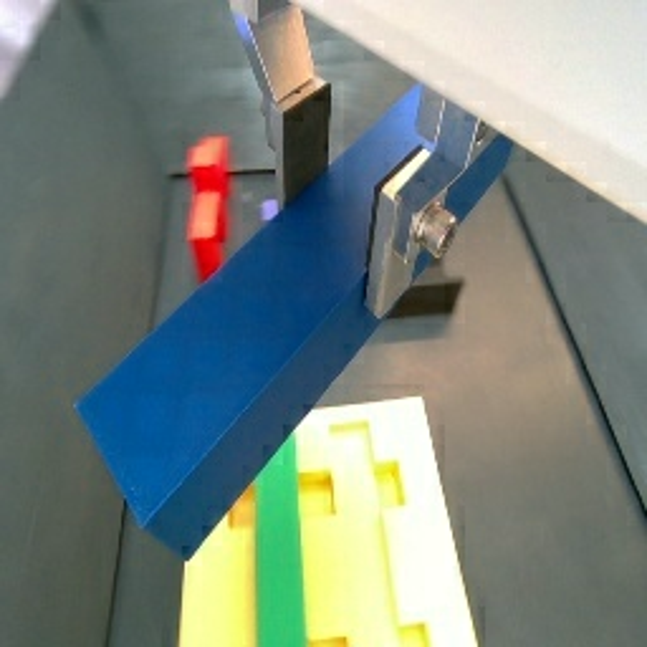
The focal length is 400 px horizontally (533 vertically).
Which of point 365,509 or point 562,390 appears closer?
point 365,509

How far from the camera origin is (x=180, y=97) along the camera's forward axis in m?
0.610

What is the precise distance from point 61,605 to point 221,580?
0.439ft

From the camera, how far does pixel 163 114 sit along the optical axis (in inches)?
24.12

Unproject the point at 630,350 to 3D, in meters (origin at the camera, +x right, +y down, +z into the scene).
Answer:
(0.373, 0.021, 0.465)

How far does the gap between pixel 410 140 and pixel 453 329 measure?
0.353 meters

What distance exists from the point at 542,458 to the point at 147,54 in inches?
26.63

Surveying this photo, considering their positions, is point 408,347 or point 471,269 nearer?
point 408,347

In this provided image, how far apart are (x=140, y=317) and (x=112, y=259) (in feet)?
0.205

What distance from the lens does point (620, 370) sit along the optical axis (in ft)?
1.509

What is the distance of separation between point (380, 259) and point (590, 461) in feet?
1.406

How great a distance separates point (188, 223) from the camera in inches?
23.08

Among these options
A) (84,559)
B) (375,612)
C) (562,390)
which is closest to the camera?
(375,612)

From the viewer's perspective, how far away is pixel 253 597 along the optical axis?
32.0 centimetres

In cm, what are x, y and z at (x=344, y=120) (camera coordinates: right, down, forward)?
(4.7, -24.8, 63.3)

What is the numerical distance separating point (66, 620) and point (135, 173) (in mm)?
426

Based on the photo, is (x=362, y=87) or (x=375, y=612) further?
(x=362, y=87)

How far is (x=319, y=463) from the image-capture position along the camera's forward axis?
1.221 ft

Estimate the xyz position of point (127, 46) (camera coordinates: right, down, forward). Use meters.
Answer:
(-0.284, -0.317, 0.592)

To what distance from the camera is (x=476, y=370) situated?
1.587 feet

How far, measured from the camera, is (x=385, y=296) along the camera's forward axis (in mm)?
151

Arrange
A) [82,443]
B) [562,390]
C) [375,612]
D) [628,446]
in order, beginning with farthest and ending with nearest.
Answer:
[562,390], [628,446], [82,443], [375,612]

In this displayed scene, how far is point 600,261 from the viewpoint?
536 mm
